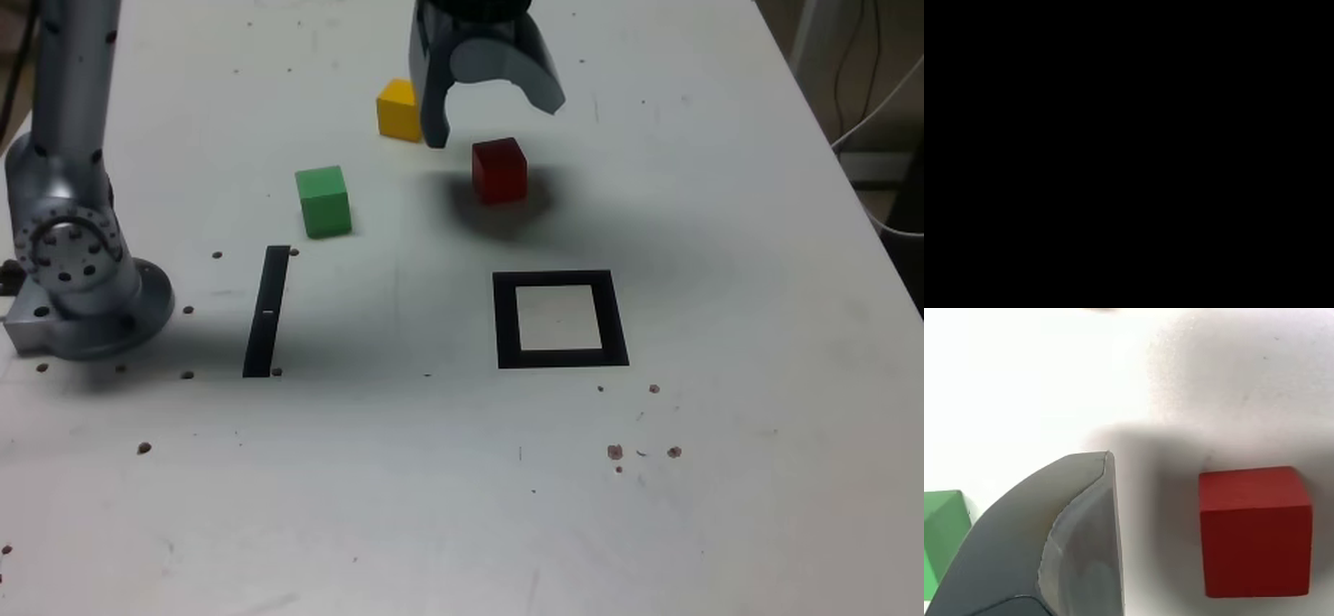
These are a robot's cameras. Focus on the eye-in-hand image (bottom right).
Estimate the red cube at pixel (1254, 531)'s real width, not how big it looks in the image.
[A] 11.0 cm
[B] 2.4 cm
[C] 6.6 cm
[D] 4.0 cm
D
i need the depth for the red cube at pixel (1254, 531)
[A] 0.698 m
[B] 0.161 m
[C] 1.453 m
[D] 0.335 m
B
